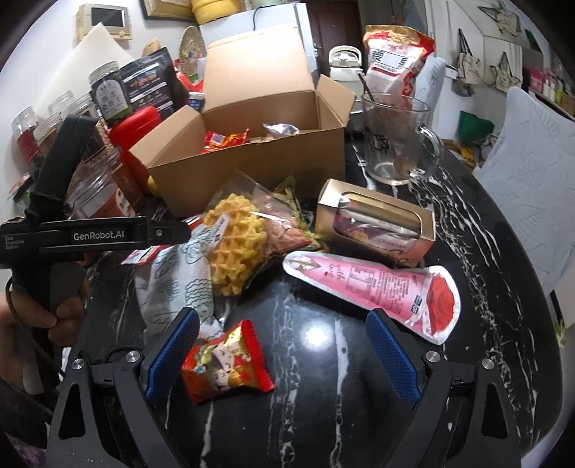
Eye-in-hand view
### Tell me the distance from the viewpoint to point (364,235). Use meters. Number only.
0.172

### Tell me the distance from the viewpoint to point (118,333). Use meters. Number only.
0.179

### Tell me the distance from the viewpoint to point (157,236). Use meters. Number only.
0.140

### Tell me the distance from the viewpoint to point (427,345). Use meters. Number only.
0.132

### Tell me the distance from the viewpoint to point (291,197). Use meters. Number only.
0.222

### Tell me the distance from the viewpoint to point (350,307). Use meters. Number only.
0.169

